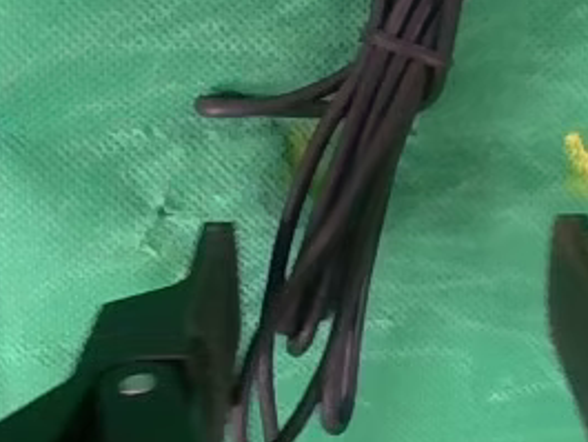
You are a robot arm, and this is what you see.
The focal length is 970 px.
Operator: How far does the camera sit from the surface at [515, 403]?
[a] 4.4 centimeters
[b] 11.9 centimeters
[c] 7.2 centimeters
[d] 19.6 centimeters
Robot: [d]
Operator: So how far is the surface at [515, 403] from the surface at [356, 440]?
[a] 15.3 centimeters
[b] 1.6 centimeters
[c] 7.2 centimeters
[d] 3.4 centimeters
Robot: [d]
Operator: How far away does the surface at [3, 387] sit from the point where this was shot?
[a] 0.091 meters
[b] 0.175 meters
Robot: [b]
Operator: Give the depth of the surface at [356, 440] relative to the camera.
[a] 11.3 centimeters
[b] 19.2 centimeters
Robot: [b]
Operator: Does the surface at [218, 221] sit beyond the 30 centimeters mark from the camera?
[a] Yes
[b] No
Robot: [b]
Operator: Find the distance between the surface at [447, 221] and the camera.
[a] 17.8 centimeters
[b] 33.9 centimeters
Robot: [a]
